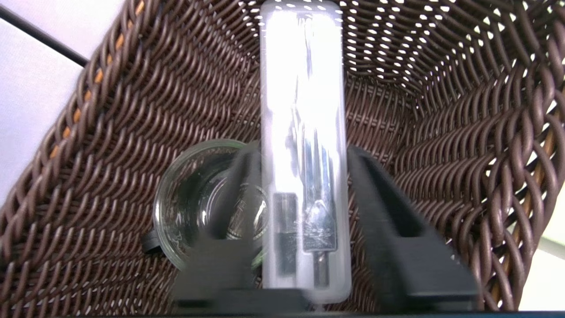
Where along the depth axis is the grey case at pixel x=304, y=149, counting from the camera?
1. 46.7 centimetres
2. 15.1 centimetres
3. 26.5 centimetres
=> 2
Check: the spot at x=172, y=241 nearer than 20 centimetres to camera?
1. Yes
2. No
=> 1
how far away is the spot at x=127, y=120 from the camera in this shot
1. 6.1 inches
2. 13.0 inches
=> 1
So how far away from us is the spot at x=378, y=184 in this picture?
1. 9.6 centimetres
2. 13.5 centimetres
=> 2
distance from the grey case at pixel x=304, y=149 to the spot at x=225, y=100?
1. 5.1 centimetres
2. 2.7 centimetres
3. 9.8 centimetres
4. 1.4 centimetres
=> 3
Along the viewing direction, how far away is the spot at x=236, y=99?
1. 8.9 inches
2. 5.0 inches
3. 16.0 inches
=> 1
